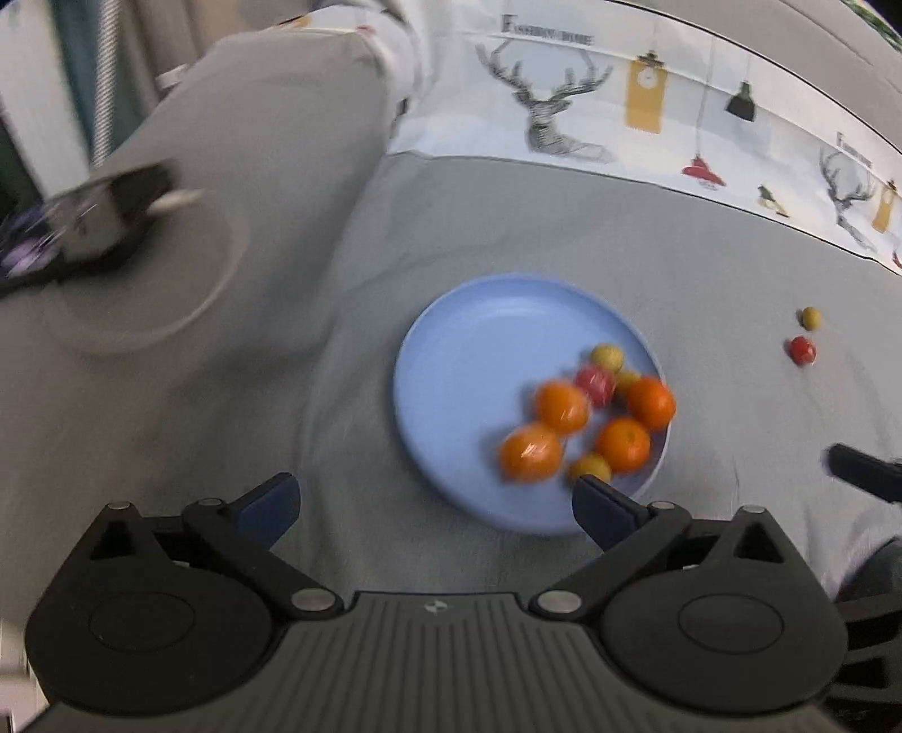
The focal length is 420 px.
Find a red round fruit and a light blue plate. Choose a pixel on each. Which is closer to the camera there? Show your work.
Red round fruit: at (599, 383), depth ≈ 28.3 cm
Light blue plate: at (474, 357), depth ≈ 31.3 cm
Depths: 28.3 < 31.3
Answer: red round fruit
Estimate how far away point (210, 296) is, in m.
0.165
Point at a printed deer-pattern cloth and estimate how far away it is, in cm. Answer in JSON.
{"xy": [615, 90], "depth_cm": 46.2}
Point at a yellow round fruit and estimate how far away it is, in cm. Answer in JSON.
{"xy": [590, 464], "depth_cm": 25.8}
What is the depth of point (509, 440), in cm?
25.8
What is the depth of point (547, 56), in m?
0.444
